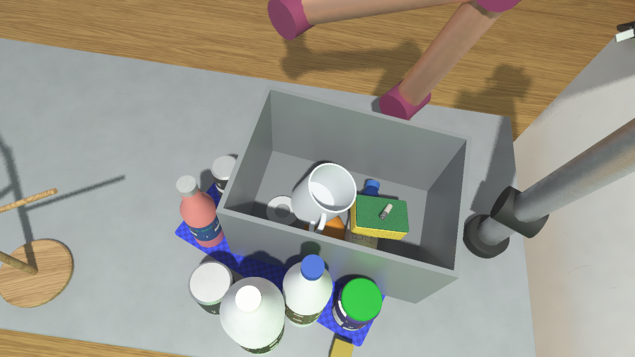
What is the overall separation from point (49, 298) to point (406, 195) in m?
0.728

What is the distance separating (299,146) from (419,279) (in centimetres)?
38.3

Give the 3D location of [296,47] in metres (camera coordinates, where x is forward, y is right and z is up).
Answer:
(1.940, -0.100, 0.626)

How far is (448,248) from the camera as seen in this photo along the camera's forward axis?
2.167ft

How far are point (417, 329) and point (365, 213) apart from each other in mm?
249

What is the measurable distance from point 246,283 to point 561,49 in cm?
219.4

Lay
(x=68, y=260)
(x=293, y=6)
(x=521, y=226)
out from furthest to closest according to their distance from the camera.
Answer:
(x=68, y=260) → (x=521, y=226) → (x=293, y=6)

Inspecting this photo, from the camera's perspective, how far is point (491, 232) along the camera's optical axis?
79.2 centimetres

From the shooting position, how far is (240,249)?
2.543 feet

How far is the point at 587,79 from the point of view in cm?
85.7

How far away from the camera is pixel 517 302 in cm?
81.6

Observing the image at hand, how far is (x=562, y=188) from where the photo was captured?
57.3cm

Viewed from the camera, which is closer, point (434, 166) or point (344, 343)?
point (344, 343)

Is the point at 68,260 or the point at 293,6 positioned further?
the point at 68,260

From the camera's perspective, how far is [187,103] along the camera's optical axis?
971mm

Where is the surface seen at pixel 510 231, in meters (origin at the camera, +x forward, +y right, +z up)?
(0.754, 0.359, -0.098)

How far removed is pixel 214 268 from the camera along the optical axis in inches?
27.18

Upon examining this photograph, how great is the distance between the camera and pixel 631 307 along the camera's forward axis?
659 mm

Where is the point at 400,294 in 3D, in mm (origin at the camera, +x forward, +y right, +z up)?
(765, 157, -219)

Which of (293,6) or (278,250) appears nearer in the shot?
(293,6)

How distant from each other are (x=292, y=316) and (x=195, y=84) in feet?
2.031

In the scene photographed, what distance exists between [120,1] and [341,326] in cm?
196.4

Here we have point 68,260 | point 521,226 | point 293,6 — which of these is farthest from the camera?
point 68,260
